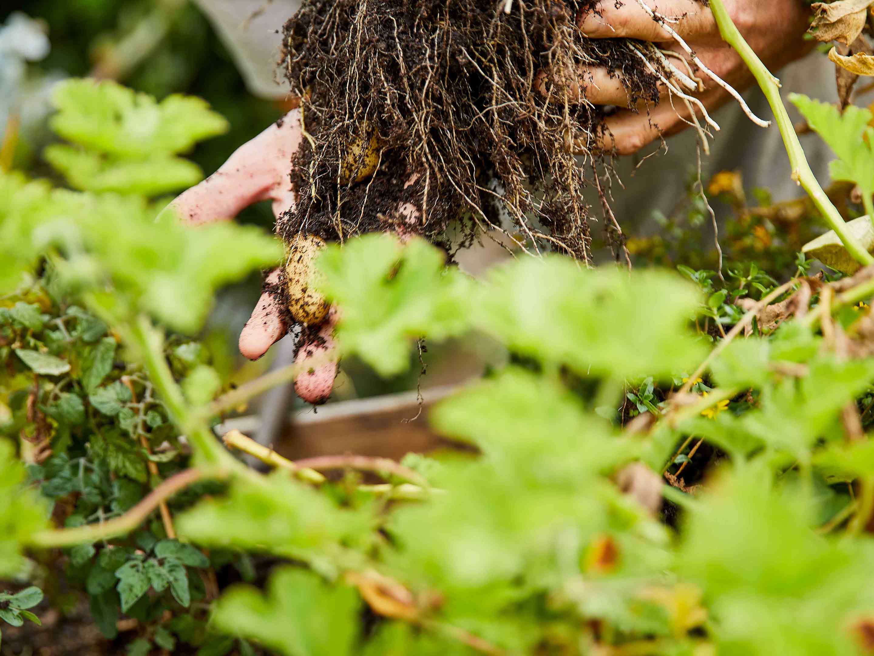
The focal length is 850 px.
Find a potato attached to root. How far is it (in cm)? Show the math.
Position in the image: (304, 280)
Edge pixels: (300, 234), (309, 324)
Span in pixels = sqrt((309 - 300)^2 + (324 - 234)^2) = 90 px
Physical span: about 5.2 cm
Distance = focal length * physical span / span in pixels = 850 * 5.2 / 90 = 49.1 cm
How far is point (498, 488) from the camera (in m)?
0.214
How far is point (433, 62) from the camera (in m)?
0.454
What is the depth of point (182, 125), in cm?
25.2
